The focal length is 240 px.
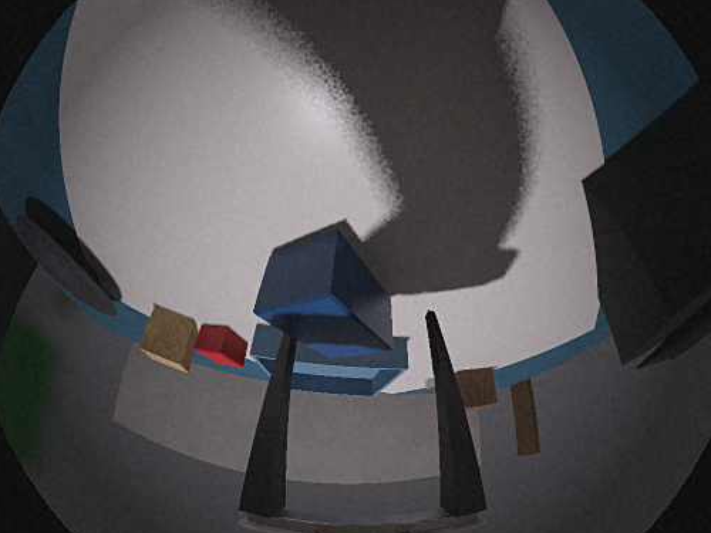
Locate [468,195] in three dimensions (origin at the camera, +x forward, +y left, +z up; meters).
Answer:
(0.083, -0.043, 0.027)

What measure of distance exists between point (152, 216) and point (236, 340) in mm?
145

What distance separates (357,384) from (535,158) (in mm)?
304

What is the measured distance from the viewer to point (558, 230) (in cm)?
9.1

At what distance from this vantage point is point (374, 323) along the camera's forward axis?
10.7 centimetres

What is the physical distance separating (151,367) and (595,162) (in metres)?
0.80

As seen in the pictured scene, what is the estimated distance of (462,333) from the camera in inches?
7.22

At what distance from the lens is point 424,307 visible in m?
0.15

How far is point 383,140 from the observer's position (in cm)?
6.9

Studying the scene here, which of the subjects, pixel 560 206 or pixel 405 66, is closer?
pixel 405 66

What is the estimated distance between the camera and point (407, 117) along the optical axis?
0.206 ft

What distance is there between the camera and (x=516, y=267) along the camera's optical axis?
0.378 ft

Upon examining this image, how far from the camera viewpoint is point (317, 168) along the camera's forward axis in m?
0.08

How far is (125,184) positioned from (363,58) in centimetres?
11.9

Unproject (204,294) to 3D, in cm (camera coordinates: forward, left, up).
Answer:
(15.1, 10.9, -2.0)

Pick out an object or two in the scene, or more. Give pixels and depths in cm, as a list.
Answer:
- cube (477,387): 26.5 cm
- block (326,299): 8.1 cm
- tray (332,383): 28.9 cm

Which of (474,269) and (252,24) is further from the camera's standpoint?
(474,269)
